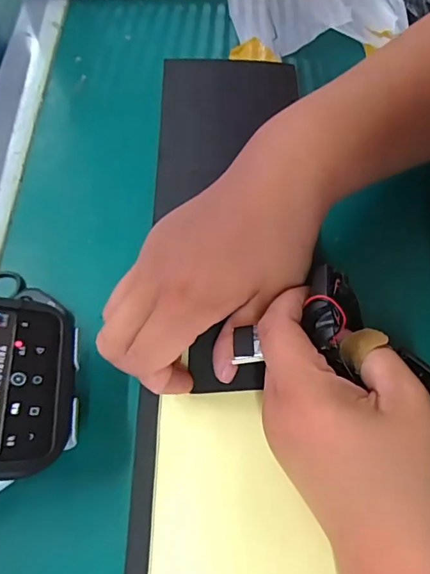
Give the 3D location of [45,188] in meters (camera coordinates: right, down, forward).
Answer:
(-0.112, -0.069, 0.346)

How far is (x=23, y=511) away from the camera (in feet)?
0.800

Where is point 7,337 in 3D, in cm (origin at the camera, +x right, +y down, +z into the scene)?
(-9.4, 2.4, 24.3)

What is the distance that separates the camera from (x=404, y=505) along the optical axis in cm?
16.8

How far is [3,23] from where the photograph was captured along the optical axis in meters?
0.461

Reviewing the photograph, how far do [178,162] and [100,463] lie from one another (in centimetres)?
20.6

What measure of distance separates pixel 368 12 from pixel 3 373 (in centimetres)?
40.2

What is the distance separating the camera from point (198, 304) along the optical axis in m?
0.216

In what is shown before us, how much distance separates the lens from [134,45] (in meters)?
0.411

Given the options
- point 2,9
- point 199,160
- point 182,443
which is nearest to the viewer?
point 182,443

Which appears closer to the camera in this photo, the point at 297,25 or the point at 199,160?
the point at 199,160

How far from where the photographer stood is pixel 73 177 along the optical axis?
0.349 metres

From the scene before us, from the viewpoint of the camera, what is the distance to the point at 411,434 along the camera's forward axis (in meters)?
0.176

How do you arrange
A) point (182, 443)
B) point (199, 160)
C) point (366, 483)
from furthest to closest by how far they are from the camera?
point (199, 160)
point (182, 443)
point (366, 483)

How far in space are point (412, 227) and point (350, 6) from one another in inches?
9.22

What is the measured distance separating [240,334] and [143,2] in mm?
362

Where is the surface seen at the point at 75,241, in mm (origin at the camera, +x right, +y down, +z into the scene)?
(-85, -30, 320)

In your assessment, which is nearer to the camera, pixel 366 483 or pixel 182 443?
pixel 366 483

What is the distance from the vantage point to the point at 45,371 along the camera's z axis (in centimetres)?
24.3

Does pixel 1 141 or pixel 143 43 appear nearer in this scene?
pixel 1 141

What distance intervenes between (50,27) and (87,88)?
88 millimetres

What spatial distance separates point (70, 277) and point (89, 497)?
0.421ft

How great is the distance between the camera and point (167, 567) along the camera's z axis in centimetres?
25.1
